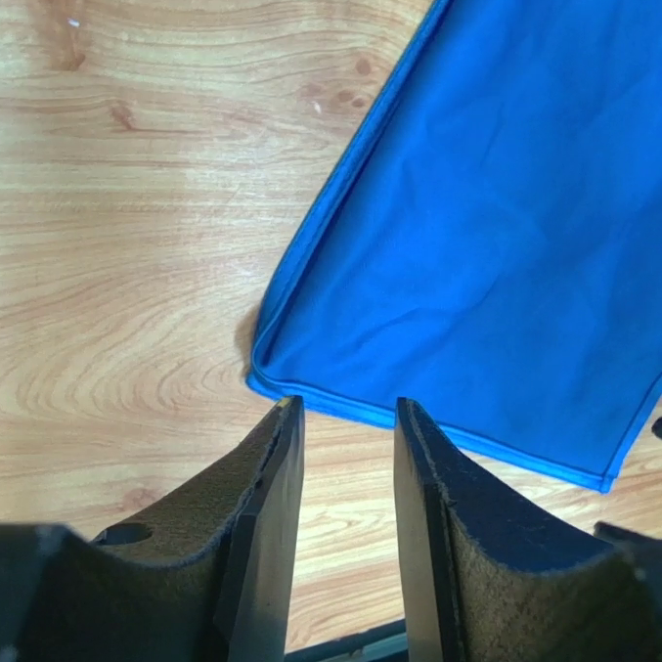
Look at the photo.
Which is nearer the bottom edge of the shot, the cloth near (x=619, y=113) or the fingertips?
the fingertips

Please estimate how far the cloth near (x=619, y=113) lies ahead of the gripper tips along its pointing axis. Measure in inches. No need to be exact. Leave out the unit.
6

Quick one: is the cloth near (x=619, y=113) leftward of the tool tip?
no

